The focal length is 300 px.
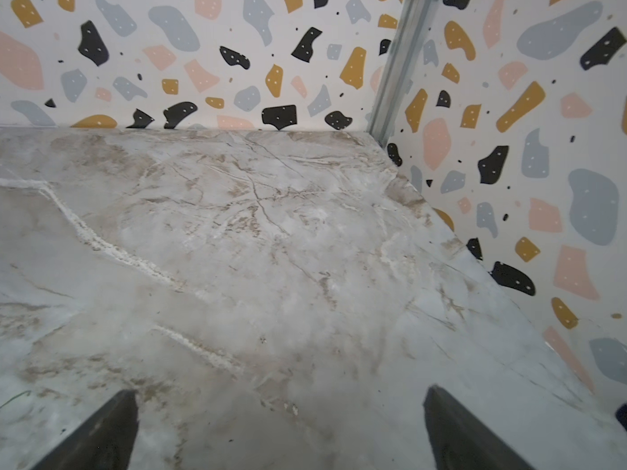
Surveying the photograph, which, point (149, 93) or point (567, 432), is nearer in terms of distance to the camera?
point (567, 432)

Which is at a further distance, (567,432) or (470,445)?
(567,432)

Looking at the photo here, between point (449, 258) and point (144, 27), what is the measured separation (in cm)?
42.1

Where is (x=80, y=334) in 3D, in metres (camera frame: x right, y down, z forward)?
(-0.153, 0.061, 0.181)

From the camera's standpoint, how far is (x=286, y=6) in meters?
0.378

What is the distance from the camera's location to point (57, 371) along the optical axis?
16.4 centimetres

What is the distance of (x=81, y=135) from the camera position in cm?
33.2

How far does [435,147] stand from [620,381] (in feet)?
0.933

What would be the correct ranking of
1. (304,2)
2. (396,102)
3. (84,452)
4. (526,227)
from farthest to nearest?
(396,102), (304,2), (526,227), (84,452)

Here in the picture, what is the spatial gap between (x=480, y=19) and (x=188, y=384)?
446mm

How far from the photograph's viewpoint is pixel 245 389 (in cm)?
18.3

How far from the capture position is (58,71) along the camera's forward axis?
33.7 centimetres

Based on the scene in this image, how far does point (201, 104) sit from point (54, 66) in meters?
0.176

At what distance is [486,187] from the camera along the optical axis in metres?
0.367

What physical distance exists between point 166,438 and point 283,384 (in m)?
0.071

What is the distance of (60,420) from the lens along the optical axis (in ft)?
0.489

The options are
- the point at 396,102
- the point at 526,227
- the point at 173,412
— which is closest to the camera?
the point at 173,412

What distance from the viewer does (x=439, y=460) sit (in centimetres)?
9.2

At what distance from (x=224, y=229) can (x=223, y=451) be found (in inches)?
6.56

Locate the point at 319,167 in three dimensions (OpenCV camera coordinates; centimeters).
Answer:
(0.5, -8.0, 38.4)

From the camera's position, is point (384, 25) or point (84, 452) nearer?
point (84, 452)

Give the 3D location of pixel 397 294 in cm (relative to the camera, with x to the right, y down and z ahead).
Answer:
(6.9, 4.7, 26.3)

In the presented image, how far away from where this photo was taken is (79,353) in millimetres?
173
